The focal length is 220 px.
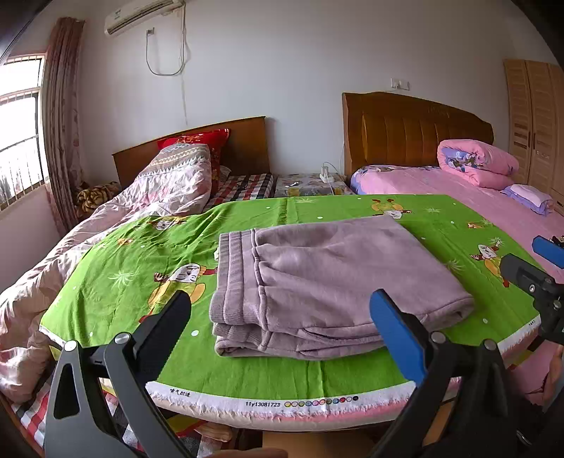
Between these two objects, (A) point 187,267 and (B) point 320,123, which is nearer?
(A) point 187,267

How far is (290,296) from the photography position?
0.219 meters

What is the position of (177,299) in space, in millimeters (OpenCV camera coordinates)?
(-50, 32, 94)

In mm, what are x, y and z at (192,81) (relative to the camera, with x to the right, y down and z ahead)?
(-716, -1228, 1352)

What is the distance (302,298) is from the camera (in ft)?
0.712

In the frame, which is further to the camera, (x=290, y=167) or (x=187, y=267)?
(x=290, y=167)

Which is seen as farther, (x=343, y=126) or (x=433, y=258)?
(x=343, y=126)

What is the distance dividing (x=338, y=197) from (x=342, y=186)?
0.816m

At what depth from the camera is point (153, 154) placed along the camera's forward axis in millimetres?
1587

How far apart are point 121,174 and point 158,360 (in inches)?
89.75

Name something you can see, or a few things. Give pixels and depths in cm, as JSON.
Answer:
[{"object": "pinkish quilt", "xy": [169, 186], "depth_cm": 118.2}, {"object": "red pillow", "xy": [194, 139], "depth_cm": 140.9}, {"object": "green cartoon cloth", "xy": [116, 282], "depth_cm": 32.6}, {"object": "ribbed waistband", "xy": [229, 275], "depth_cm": 25.8}, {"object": "wooden headboard", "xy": [246, 140], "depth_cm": 157.6}, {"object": "pink bed", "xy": [458, 190], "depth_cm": 94.9}]

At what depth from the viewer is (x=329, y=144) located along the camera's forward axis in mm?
1614

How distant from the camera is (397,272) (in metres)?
0.242

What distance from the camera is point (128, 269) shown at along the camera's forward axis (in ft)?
1.165

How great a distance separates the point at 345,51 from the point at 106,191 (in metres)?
2.355

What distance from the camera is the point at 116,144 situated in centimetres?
155.3

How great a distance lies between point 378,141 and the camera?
1438mm

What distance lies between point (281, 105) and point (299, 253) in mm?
1562
